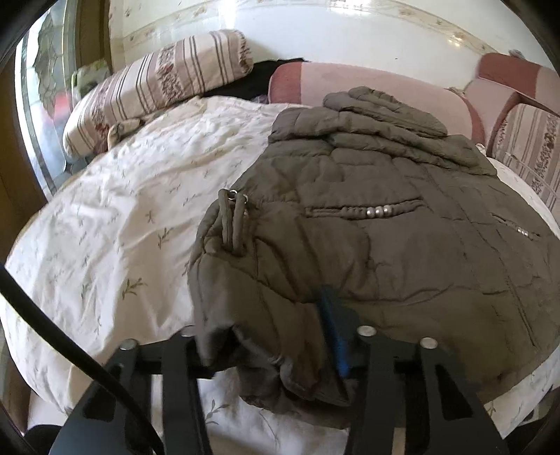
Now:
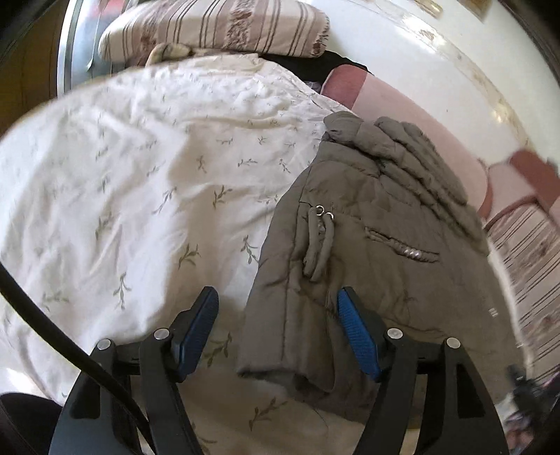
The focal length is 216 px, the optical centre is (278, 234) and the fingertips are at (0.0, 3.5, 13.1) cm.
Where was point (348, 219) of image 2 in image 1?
[280, 206]
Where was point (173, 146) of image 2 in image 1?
[127, 212]
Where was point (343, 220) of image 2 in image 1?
[273, 208]
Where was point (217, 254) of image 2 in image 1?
[162, 282]
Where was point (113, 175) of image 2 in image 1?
[91, 251]
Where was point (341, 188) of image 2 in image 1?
[272, 179]
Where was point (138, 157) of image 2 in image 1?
[107, 231]
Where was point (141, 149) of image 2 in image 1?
[108, 224]
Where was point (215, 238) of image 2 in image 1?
[160, 270]
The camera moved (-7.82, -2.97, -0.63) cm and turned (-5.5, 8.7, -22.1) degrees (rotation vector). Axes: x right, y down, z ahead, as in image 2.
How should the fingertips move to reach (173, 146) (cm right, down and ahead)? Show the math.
Match in image 1: (127, 212)
Lens distortion: too large to triangulate
Depth ≈ 18.4 cm
Right of the camera ≈ -10.6 cm
Down from the camera ≈ -8.8 cm
From the fingertips = (right, down, depth) − fingertips = (-10.6, -8.8, 18.4) − (0.0, 3.5, 13.1) = (-10.6, -12.3, 5.3) cm
Between the fingers? no
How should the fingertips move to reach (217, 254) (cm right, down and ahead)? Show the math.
Match in image 1: (162, 282)
Lens distortion: too large to triangulate
Depth ≈ 13.9 cm
Right of the camera ≈ -4.1 cm
Down from the camera ≈ 1.3 cm
From the fingertips = (right, down, depth) − fingertips = (-4.1, 1.3, 13.9) − (0.0, 3.5, 13.1) = (-4.1, -2.2, 0.8) cm
Between the fingers? maybe
